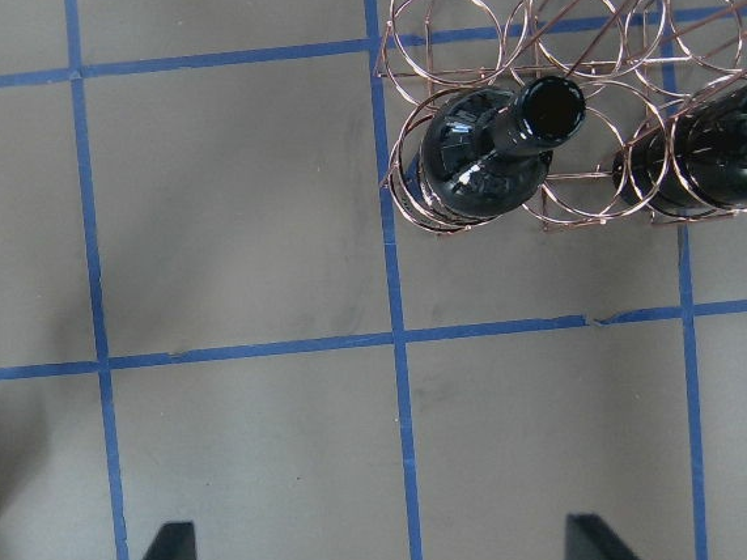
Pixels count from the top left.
Going 300 millimeters along the direction the fingers point: short of the bottle near (x=489, y=140) still? Write 1 for yes and 0 for no. 0
Point the gripper at the bottle near (x=489, y=140): going by the camera picture, up or down? Reply in plain English. Direction: up.
Camera view: the bottle near (x=489, y=140) left or right of the gripper? Reply in plain English. I'm going with right.
